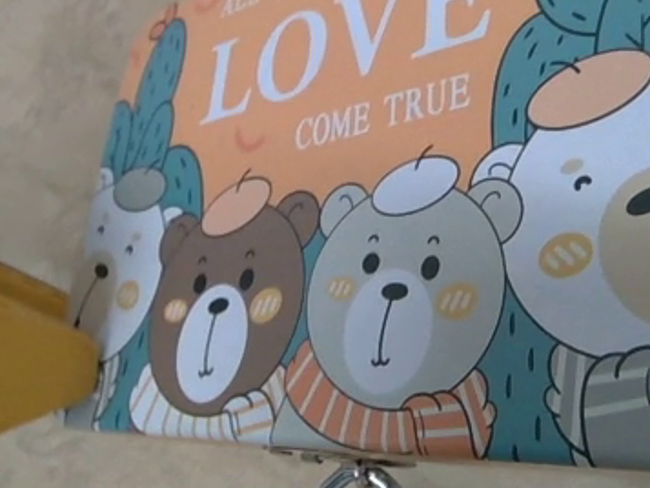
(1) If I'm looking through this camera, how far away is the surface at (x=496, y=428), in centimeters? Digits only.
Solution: 11.5
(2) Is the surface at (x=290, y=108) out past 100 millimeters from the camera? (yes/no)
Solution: yes
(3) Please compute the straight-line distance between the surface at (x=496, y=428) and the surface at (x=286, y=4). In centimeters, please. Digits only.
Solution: 12.0
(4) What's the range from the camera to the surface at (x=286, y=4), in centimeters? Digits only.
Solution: 18.3
